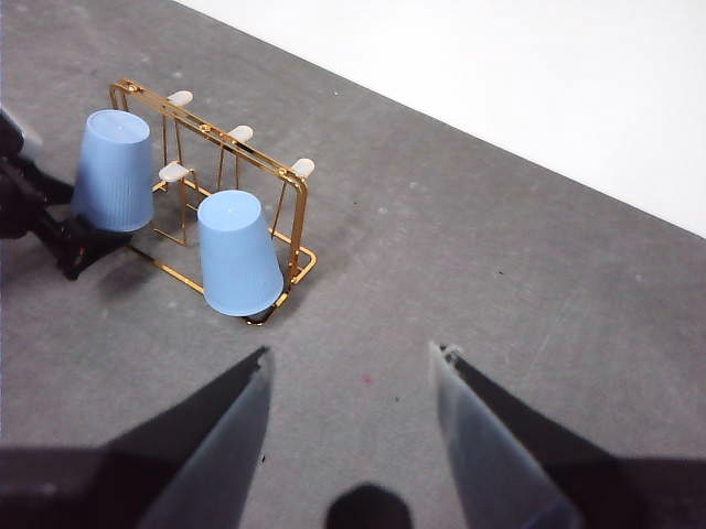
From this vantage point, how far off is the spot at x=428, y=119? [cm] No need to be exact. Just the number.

86

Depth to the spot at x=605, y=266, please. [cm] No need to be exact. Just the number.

72

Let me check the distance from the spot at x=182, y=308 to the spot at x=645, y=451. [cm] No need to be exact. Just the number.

53

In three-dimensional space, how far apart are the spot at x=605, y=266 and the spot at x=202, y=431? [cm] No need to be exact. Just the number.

74

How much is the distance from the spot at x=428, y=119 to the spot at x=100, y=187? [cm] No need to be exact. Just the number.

56

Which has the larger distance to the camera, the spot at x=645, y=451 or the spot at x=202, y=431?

spot at x=645, y=451

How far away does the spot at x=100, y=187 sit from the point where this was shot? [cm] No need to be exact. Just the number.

46

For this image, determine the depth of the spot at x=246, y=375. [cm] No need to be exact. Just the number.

11

